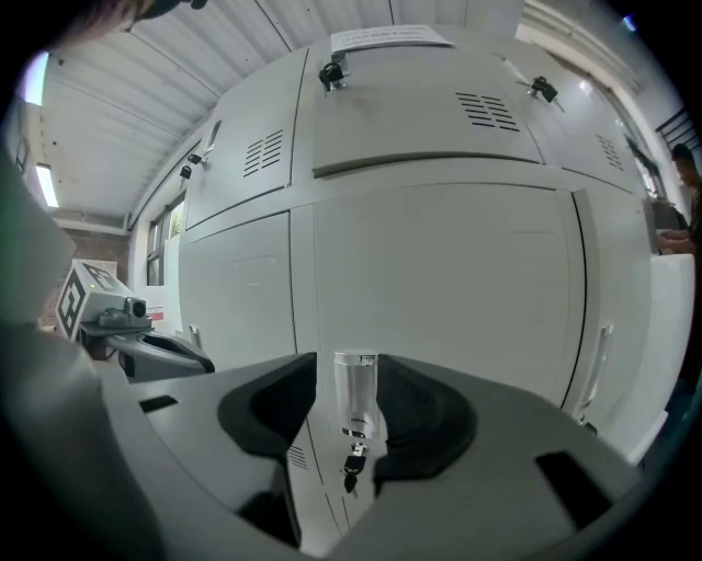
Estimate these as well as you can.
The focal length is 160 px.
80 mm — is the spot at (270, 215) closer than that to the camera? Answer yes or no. No.
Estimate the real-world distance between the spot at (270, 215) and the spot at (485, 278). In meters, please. Around 0.228 m.
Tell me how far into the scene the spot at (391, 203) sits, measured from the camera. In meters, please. Around 0.140 m.
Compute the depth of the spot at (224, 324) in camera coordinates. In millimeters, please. Around 199 mm.
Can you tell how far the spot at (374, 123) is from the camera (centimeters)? Around 13.5 cm.
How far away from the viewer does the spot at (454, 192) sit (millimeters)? Around 124 mm.
